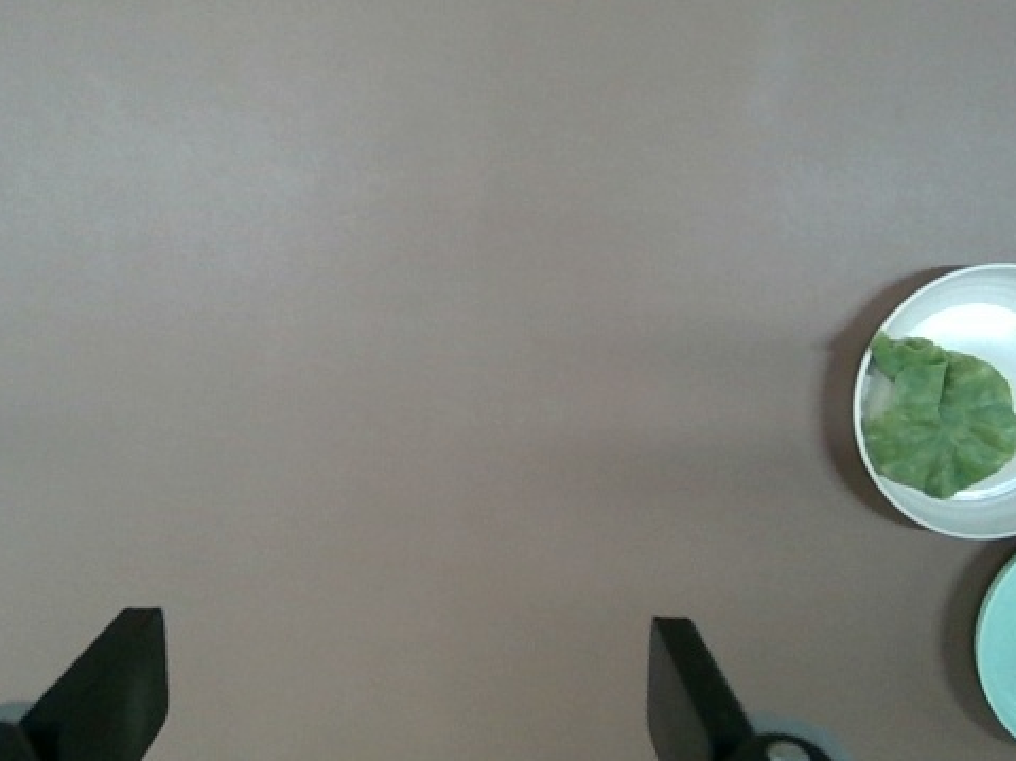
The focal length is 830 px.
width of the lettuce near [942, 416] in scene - 11.3 cm
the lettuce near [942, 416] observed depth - 58.4 cm
